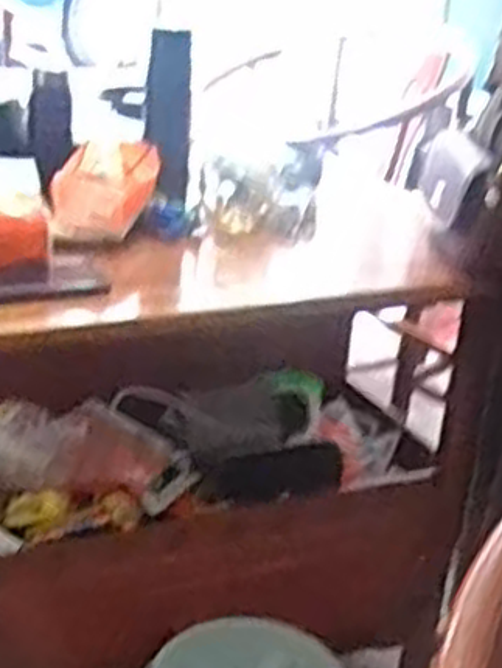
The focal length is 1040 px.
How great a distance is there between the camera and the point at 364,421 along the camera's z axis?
147.2 cm

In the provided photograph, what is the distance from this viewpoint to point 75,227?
1.19 meters

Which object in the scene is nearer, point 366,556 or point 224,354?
point 366,556

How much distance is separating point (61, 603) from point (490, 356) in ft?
1.96

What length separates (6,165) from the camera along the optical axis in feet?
3.68

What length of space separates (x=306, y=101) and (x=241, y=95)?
203mm

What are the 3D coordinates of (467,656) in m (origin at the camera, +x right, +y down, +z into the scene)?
(0.134, 0.202, 0.656)

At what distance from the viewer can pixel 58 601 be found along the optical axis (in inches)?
48.34

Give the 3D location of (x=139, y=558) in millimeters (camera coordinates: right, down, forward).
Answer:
(-138, 276, 1266)

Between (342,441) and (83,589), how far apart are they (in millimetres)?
414

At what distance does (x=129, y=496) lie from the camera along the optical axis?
4.204 ft

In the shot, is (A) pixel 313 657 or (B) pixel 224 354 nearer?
(A) pixel 313 657

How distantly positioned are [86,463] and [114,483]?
0.04 meters

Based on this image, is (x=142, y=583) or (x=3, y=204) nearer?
(x=3, y=204)

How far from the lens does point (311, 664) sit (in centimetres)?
125.5

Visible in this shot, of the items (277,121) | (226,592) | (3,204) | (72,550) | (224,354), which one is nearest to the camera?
(3,204)

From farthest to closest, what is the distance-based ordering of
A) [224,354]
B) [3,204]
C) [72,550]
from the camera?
[224,354]
[72,550]
[3,204]

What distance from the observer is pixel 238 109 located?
2.49 m

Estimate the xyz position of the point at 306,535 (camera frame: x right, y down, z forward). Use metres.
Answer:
(0.072, 0.262, 1.356)

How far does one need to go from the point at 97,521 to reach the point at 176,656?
0.19m

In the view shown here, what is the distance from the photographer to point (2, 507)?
4.168 ft

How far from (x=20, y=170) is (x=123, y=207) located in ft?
0.42

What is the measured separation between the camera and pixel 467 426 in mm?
1349
